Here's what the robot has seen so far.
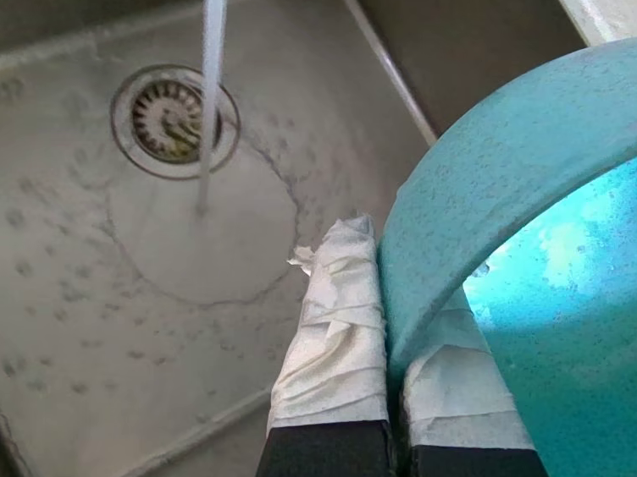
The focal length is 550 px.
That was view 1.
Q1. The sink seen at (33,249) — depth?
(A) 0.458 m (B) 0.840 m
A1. A

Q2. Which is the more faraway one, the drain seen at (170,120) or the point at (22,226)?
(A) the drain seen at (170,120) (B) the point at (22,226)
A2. A

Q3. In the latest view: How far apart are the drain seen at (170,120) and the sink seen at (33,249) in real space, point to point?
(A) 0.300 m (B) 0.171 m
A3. B

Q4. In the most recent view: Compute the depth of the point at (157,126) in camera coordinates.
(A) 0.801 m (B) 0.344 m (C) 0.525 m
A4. C

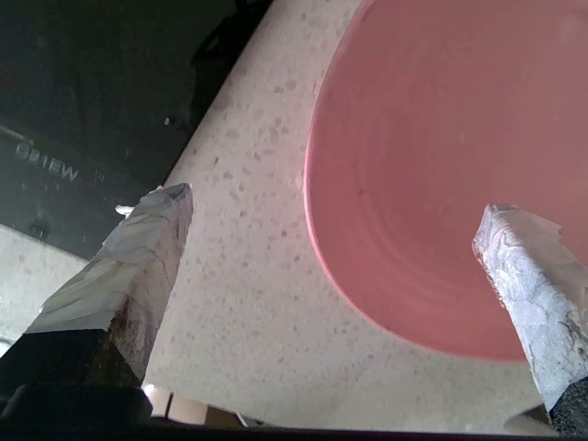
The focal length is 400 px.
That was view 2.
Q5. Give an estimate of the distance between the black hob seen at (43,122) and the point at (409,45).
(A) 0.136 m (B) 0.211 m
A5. A

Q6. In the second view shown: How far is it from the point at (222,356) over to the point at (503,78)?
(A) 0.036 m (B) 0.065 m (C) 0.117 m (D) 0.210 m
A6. D

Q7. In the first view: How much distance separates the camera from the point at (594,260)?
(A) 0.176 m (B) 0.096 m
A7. A

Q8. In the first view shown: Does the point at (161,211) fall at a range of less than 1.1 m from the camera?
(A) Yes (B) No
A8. A

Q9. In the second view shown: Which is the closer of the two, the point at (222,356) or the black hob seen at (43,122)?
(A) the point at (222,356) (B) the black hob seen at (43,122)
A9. B

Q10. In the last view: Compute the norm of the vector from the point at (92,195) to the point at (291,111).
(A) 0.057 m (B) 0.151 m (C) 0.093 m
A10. C

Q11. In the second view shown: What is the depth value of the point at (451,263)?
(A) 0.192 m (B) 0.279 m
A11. A

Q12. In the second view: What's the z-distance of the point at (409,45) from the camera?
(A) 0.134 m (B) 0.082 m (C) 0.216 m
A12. A

